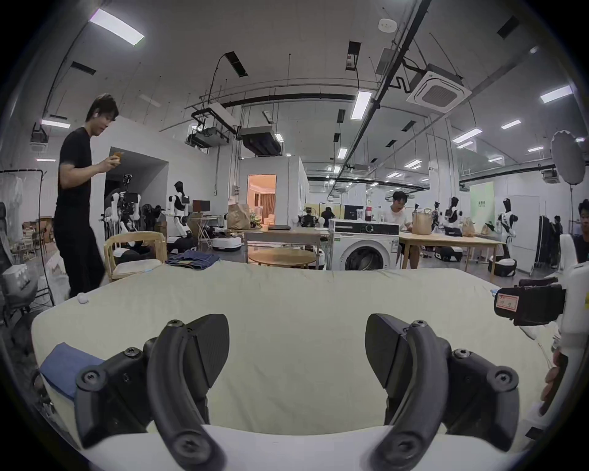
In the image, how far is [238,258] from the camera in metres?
3.281

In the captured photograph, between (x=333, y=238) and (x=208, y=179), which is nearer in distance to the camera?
(x=333, y=238)

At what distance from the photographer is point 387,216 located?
2.187m

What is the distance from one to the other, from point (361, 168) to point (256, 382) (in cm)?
887.3

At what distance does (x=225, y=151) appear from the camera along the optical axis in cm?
558.0

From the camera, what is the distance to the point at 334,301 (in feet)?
1.989

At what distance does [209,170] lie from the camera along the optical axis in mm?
5502

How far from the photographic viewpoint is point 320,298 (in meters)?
0.634

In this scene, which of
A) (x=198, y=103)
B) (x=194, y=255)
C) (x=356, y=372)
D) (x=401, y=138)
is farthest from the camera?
(x=401, y=138)

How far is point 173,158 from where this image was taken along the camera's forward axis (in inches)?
153.61

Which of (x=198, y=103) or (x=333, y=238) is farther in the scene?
(x=198, y=103)

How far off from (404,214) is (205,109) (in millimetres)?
4950

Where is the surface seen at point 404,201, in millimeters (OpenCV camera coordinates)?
(1456, -466, 2001)

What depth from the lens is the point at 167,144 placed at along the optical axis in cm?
359.8

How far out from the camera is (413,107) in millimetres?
4160

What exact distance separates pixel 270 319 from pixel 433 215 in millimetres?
5699

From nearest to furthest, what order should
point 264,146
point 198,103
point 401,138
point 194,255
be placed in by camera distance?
point 194,255, point 198,103, point 264,146, point 401,138

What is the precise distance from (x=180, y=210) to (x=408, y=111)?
7.961m

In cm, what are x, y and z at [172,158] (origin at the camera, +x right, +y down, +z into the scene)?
(-346.9, -221.3, 384.2)

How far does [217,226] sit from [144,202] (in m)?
2.746

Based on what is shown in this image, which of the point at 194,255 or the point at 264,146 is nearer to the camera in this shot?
the point at 194,255

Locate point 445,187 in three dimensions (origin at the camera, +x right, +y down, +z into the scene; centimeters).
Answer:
(542.4, -175.8, 457.3)

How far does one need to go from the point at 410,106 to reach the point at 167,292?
7.612 m
